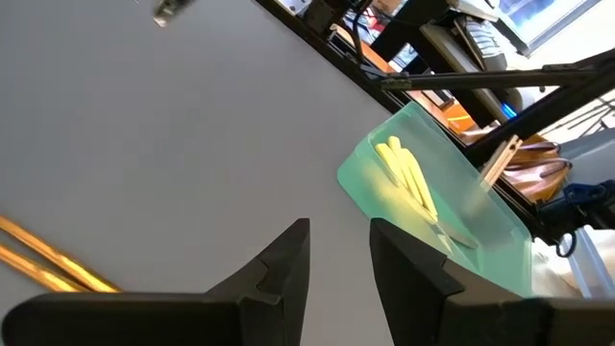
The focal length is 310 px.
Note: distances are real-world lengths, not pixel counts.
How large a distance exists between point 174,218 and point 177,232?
11 mm

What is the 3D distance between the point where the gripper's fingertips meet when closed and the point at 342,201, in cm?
25.4

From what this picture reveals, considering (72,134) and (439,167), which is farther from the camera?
(439,167)

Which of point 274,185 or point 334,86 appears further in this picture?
point 334,86

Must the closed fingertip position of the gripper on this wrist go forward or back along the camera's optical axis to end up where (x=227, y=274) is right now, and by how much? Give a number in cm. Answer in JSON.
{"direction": "forward", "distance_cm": 13.6}

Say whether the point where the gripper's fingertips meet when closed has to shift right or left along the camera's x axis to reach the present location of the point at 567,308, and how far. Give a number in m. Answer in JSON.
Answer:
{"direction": "right", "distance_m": 0.019}

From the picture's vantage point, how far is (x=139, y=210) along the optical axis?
23.2cm

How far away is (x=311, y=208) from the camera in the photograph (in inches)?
13.00

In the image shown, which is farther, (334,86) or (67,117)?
(334,86)

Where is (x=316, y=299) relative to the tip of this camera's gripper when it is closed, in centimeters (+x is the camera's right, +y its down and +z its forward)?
(-0.4, 9.2, 16.9)

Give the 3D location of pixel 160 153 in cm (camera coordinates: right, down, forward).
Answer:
(-12.7, -2.0, 26.4)

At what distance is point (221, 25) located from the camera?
0.401 metres

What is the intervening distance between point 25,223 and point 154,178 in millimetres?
83

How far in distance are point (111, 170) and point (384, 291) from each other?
22.8cm

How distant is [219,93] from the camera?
0.339 m

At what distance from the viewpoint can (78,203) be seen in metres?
0.211

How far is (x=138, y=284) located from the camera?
0.207 metres

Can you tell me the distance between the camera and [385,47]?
0.875m

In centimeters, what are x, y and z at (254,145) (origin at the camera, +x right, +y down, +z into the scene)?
(-5.9, -3.2, 32.8)

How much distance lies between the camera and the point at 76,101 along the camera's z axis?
0.245 m

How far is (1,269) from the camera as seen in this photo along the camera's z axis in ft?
0.573

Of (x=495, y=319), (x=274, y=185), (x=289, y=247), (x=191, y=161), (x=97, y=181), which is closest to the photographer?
(x=495, y=319)

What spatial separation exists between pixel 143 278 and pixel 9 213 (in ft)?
0.286

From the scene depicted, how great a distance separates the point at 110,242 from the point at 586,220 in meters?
0.747

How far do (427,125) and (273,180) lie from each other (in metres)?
0.275

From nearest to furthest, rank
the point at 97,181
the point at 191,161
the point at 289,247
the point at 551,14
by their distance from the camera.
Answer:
the point at 289,247 < the point at 97,181 < the point at 191,161 < the point at 551,14

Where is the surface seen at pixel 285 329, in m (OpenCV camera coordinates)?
(-0.005, 0.030, 0.061)
